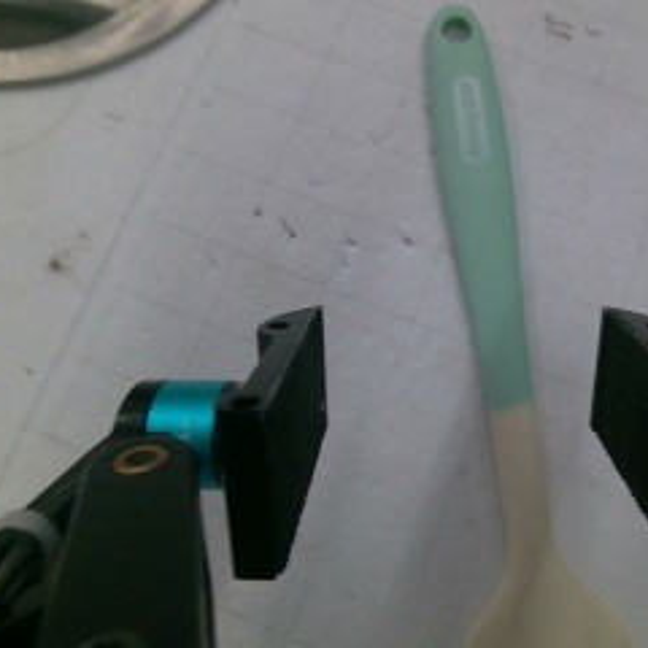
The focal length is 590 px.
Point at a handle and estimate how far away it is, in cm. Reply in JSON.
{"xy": [473, 171], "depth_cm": 14.9}
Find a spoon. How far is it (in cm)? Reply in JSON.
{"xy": [546, 614], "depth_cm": 13.5}
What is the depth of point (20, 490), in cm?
14.0
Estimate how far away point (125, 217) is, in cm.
15.1
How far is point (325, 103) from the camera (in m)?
0.157
